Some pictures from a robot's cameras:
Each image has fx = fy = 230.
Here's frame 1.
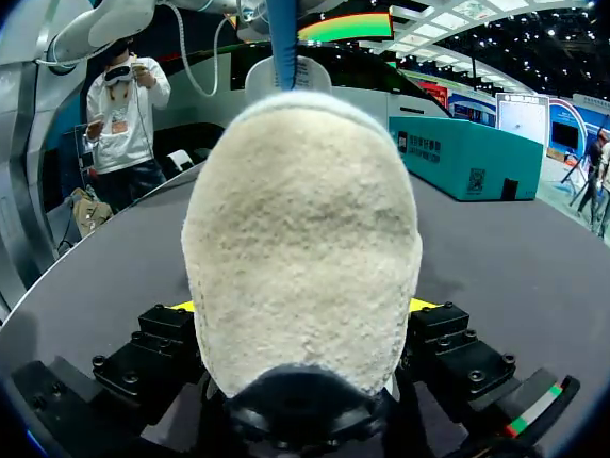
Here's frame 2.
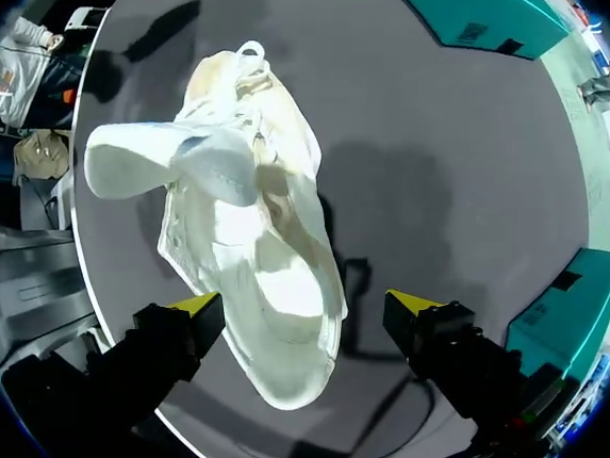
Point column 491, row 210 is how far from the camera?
Somewhere near 0.6 feet.
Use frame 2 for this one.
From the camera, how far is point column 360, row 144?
0.7 feet.
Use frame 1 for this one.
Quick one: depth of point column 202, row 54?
6.4 feet.
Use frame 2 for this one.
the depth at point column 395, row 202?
Around 0.7 feet.
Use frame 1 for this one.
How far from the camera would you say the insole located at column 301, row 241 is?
The depth is 0.2 feet.
